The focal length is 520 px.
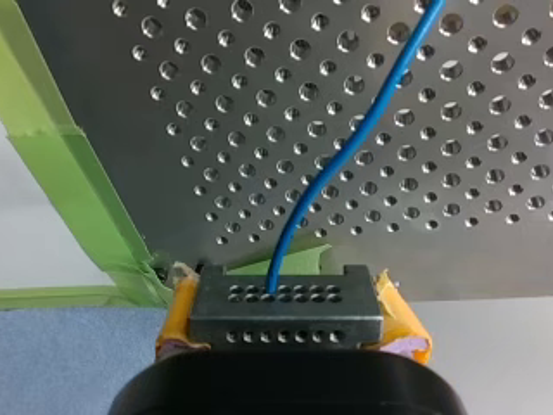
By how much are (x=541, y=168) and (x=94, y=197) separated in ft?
0.785

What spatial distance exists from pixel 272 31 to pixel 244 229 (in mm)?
121

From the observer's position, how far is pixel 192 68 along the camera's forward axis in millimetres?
236

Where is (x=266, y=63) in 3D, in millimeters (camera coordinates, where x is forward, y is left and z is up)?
(230, 4, 63)

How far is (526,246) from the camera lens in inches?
11.31

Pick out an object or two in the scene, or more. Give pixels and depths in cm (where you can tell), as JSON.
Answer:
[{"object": "perforated table", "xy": [512, 215], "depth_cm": 27.4}, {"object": "blue cable", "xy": [339, 156]}]

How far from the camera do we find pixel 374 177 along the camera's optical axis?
0.266 metres

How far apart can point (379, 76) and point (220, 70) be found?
70 millimetres

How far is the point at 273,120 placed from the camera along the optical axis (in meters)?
0.250

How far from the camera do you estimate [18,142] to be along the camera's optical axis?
281 millimetres

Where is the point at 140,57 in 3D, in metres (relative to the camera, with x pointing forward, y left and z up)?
(0.236, 0.061, 0.067)

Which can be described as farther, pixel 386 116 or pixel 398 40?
pixel 386 116

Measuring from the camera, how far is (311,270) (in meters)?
0.316

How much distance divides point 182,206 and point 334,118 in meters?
0.105

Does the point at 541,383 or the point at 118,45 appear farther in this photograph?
the point at 541,383

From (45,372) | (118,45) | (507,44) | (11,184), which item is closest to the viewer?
(507,44)

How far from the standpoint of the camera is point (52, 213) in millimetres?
319

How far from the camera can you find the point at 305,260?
0.312 meters
